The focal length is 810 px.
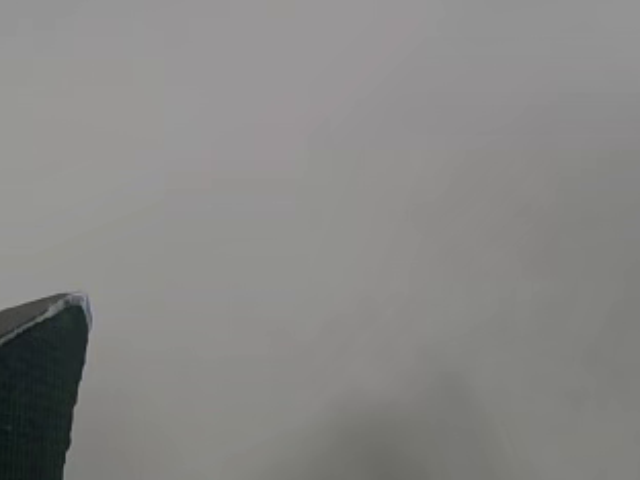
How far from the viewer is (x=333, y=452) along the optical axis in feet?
0.43

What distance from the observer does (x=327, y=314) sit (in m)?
0.15

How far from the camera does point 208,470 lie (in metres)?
0.12

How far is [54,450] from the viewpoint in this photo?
0.09 metres

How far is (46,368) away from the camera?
0.09 meters

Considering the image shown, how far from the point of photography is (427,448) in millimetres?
132

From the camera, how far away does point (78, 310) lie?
98 millimetres
